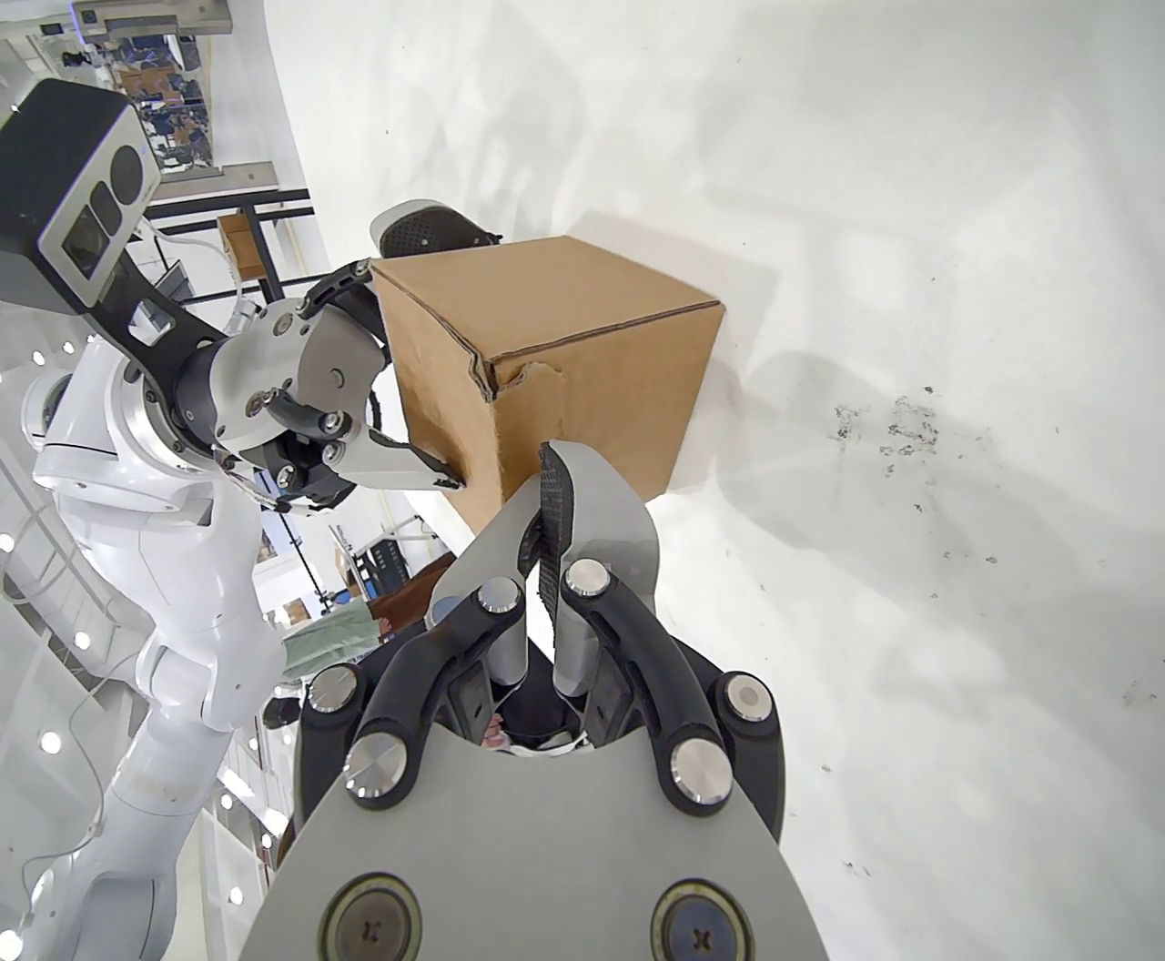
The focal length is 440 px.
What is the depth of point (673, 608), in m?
0.211
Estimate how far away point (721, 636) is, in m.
0.189
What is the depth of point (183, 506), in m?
0.266
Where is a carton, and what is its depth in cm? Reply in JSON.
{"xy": [562, 366], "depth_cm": 11.2}
